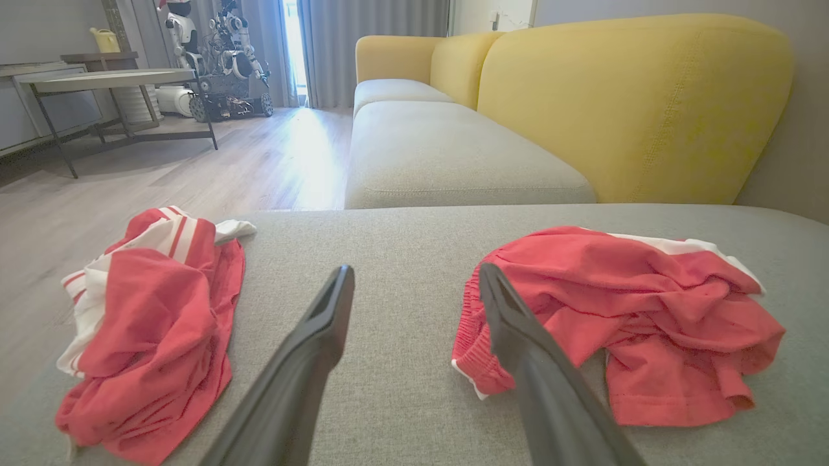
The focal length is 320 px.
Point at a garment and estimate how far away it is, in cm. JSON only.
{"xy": [153, 293], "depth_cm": 20.2}
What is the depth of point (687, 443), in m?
0.195
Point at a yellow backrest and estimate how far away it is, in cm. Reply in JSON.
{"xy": [649, 96], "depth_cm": 61.8}
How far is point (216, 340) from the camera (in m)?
0.238
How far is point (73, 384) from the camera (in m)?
0.219
